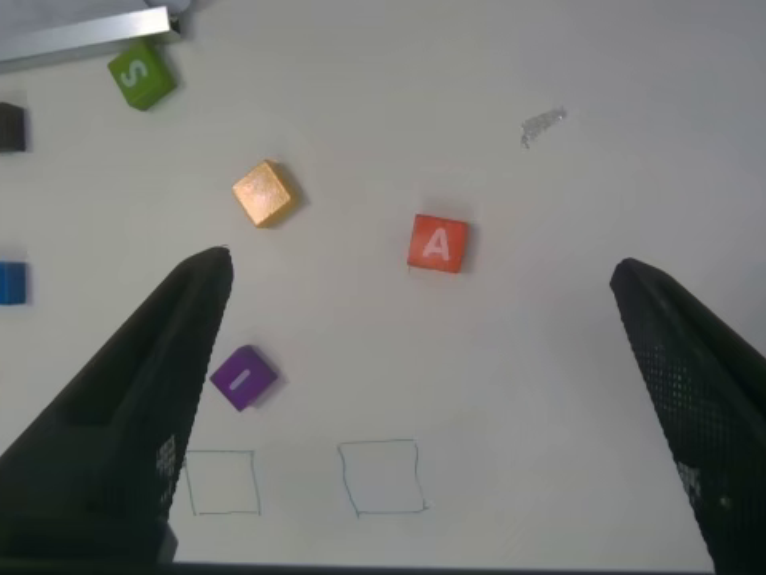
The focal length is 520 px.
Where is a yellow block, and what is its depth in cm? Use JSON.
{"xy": [262, 192], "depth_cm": 31.2}
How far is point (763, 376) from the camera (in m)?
0.086
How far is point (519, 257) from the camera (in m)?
0.305
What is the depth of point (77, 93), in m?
0.347
